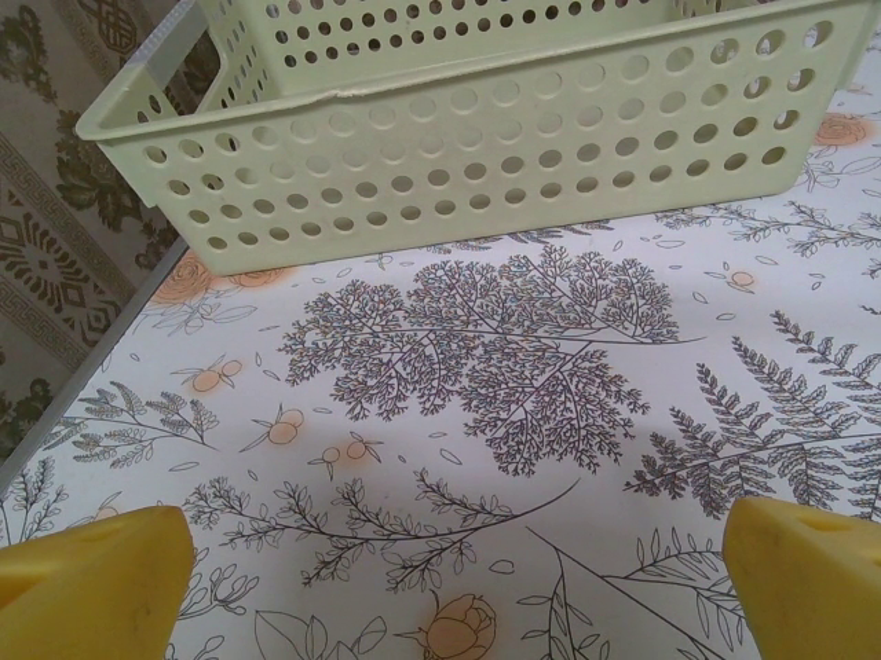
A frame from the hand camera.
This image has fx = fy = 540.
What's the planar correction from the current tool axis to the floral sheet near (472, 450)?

It's 0.7cm right and 4.2cm down.

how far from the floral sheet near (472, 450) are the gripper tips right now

I estimate 8.5cm.

